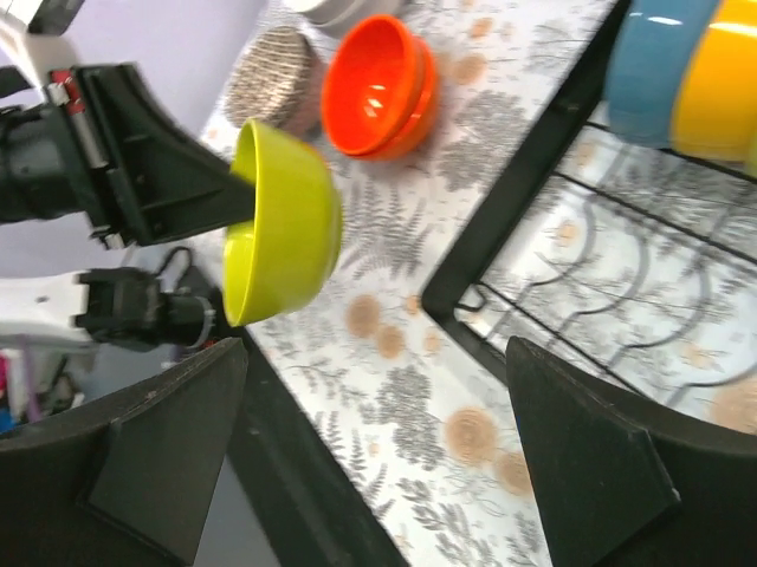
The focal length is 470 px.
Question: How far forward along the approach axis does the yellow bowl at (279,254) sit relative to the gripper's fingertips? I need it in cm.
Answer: Estimated 6.7 cm.

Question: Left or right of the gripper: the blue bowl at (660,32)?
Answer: It's right for the blue bowl at (660,32).

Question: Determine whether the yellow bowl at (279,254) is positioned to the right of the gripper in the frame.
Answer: no

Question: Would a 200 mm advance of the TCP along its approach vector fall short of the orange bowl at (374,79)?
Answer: yes

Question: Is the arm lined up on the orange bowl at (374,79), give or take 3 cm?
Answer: no

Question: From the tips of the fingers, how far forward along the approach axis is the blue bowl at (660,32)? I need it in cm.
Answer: Approximately 13.3 cm.

